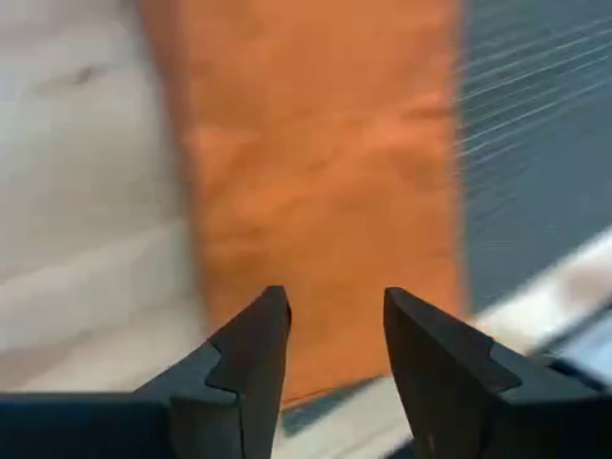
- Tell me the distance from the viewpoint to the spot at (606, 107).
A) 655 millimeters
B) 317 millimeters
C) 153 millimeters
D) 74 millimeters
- B)
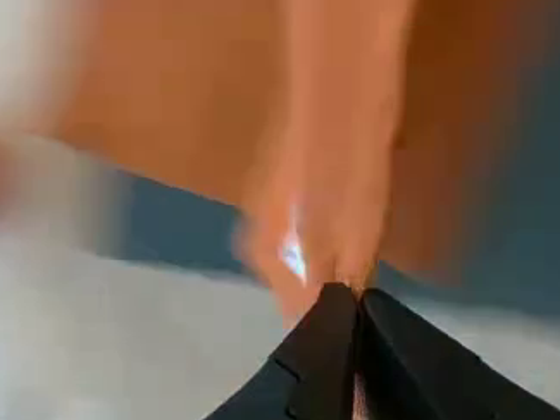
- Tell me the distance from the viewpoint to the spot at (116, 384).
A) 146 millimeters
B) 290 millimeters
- B)
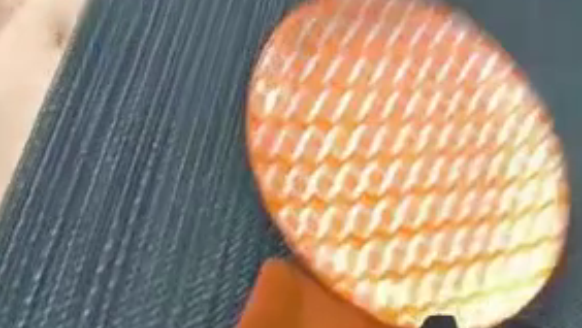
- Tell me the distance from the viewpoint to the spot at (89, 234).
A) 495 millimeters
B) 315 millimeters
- B)
